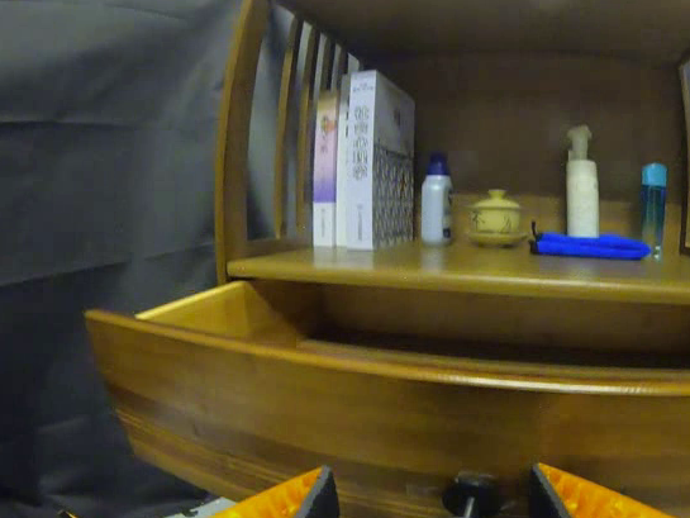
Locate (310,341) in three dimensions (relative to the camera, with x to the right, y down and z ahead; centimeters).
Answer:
(-4.4, 11.3, 49.7)

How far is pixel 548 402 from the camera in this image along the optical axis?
0.14 meters

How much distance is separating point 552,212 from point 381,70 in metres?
0.41

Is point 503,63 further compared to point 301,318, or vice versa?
point 503,63

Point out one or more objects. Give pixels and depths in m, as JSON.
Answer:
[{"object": "drawer", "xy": [494, 422], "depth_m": 0.147}]

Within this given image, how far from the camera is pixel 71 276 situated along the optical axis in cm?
73.2

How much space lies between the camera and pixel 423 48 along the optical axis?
58.3 centimetres

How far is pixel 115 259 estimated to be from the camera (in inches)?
32.50

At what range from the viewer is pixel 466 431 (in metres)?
0.15

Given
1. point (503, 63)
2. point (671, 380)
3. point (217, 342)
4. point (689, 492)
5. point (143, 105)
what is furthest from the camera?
point (143, 105)

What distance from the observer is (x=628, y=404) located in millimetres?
122

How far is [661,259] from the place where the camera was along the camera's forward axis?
40.8 cm

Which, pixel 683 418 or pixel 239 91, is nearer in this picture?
pixel 683 418

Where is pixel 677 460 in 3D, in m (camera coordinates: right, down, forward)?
(0.138, 0.097, 0.113)

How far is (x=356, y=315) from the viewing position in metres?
0.55

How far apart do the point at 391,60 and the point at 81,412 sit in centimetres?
100.6

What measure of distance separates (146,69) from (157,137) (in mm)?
221

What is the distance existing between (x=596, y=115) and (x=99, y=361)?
72.0 centimetres
